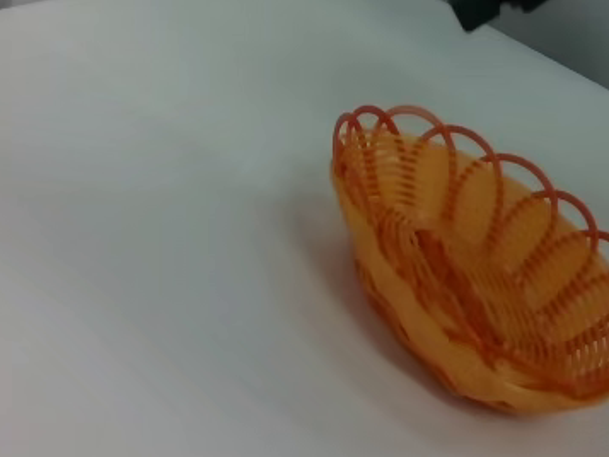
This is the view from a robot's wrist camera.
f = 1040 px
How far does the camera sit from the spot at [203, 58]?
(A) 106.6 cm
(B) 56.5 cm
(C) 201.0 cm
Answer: (B)
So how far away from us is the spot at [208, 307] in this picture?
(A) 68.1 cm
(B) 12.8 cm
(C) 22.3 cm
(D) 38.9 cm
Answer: (D)
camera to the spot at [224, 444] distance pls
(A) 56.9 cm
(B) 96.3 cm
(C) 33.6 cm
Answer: (C)
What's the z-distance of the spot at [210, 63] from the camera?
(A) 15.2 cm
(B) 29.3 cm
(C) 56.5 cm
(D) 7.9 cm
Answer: (C)
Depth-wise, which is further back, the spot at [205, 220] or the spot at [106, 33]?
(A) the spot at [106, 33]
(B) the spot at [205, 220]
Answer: (A)
